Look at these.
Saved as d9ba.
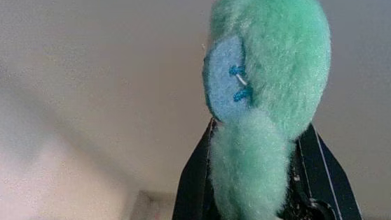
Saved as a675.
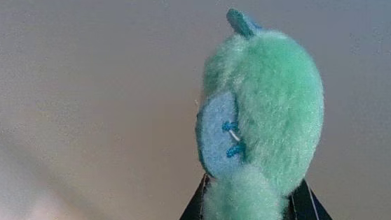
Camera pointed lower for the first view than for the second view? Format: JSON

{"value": "yes"}

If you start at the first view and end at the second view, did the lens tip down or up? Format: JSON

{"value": "up"}

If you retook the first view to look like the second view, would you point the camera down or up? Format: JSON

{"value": "up"}

